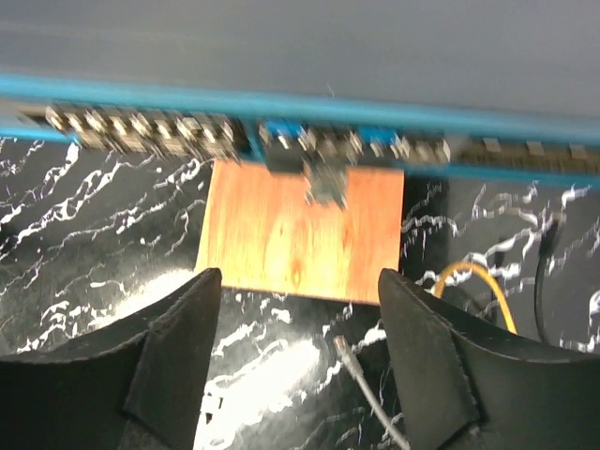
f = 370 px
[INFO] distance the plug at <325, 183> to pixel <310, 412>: 32.9 cm
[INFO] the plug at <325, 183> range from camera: 12.6 cm
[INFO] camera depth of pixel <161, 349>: 8.6 cm
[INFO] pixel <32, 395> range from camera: 5.0 cm
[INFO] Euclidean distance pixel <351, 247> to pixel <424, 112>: 30.3 cm
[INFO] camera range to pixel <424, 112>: 10.5 cm
